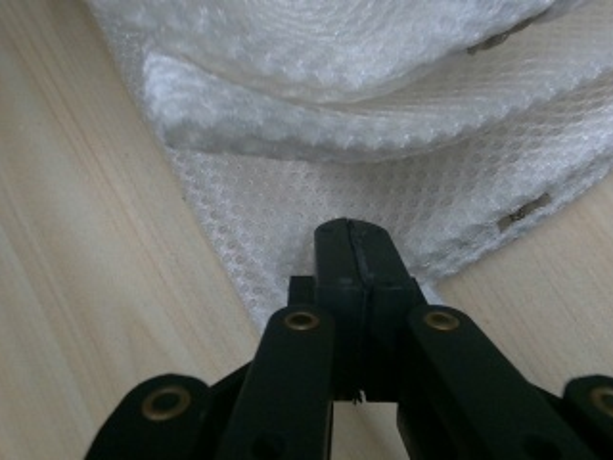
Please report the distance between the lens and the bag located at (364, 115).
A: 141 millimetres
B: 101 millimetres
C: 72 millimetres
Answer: B
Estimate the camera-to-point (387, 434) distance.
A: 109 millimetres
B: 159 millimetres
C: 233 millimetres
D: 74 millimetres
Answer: A
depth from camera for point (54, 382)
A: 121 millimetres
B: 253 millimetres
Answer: A
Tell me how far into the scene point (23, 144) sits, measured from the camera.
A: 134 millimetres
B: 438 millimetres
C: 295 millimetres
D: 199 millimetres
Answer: A
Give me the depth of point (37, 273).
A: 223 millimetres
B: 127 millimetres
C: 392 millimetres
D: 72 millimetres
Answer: B
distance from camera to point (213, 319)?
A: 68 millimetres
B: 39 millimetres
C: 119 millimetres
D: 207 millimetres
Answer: C
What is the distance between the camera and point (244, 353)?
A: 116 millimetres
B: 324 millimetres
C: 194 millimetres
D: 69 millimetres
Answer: A
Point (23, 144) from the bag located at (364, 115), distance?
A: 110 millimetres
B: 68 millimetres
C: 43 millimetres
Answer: A
